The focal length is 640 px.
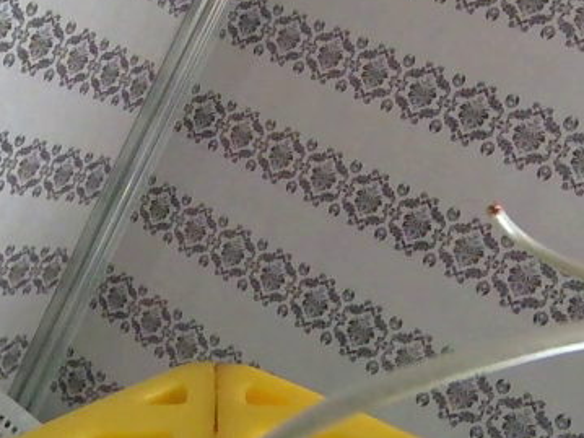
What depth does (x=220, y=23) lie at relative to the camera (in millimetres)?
810

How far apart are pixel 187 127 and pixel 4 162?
0.25 m

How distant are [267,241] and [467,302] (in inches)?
9.19

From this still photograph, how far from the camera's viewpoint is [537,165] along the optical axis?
2.255 ft

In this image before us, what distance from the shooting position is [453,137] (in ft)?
2.35

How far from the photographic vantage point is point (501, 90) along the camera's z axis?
2.298 feet

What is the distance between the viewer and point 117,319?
851 mm

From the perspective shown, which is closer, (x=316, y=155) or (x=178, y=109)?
(x=316, y=155)

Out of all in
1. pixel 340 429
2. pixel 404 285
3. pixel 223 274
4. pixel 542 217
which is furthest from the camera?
pixel 223 274

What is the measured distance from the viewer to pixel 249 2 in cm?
80.2

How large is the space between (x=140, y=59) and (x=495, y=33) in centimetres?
41.0

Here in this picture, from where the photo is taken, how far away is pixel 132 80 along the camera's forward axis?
774mm

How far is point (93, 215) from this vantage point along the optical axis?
0.83 meters

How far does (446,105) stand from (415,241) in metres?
0.15

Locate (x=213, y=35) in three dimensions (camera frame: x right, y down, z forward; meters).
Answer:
(-0.101, -0.238, 0.810)

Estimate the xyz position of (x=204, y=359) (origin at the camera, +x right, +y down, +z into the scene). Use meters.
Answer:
(-0.110, 0.173, 0.807)

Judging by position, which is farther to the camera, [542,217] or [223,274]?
[223,274]

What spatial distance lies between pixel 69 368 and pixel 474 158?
0.59 metres

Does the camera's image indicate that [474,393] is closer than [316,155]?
Yes

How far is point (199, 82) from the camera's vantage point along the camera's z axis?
82.3cm

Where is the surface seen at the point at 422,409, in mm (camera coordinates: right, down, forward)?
(135, 200, 718)

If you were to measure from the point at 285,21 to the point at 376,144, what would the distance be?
0.635 feet

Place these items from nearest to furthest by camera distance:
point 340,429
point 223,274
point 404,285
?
1. point 340,429
2. point 404,285
3. point 223,274
